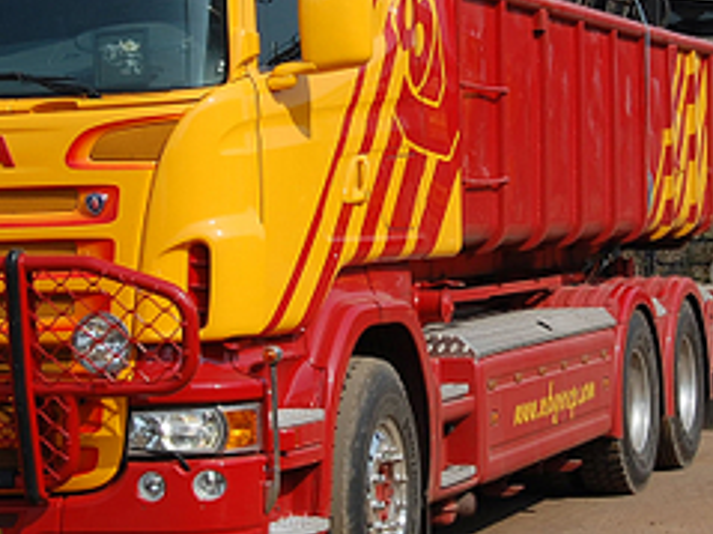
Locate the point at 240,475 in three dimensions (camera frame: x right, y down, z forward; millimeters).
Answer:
(-437, 787, 6980)

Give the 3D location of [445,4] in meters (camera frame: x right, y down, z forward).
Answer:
(0.45, -1.32, 9.14)

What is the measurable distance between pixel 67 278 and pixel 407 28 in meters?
2.51

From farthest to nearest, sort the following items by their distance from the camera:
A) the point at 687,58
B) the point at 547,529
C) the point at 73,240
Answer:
1. the point at 687,58
2. the point at 547,529
3. the point at 73,240

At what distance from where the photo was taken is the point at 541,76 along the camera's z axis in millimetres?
10673

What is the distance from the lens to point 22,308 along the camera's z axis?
6747mm

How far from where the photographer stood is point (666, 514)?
10936 millimetres

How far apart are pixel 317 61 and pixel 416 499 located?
228 cm

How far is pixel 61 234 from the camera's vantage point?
692 centimetres

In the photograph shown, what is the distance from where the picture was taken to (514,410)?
9606 millimetres

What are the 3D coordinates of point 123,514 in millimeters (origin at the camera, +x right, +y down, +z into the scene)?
(-877, 933, 7009)

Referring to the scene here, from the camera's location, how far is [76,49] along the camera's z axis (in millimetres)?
7047

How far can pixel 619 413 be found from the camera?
1144cm

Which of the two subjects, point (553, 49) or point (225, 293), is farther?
point (553, 49)

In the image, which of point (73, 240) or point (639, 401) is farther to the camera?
point (639, 401)

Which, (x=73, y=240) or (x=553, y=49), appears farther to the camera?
(x=553, y=49)

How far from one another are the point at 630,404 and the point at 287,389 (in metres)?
4.93

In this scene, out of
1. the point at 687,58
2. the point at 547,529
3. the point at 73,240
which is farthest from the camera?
the point at 687,58

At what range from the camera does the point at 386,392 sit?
807 cm

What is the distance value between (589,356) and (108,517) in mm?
4576

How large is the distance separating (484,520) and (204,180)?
4685 mm

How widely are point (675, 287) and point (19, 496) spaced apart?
705cm

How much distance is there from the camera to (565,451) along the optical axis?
11077 millimetres
